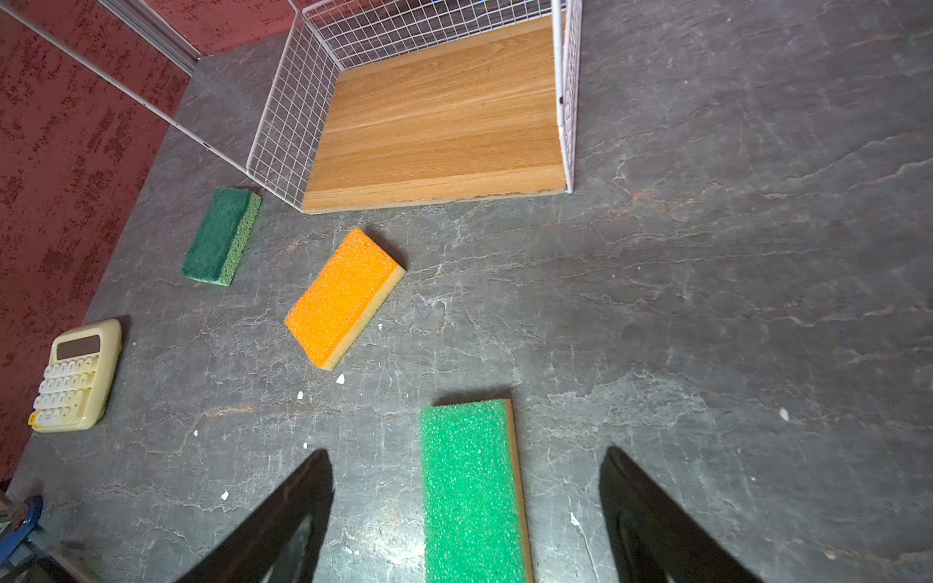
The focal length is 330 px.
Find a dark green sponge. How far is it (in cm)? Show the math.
Location: (221, 236)
Endpoints: (203, 282), (242, 188)
Apparent span = √((242 − 203)² + (282 − 188)²) = 102 px
True span ≈ 11.9 cm
Distance from the camera = focal length × true span ÷ apparent span = 330 × 11.9 ÷ 102 = 38.5 cm
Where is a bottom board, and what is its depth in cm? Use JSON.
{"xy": [439, 115], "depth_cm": 34.0}
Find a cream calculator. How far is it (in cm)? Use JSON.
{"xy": [76, 375], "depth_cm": 42.3}
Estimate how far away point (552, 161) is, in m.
0.28
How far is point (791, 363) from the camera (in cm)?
19.9
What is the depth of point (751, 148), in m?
0.24
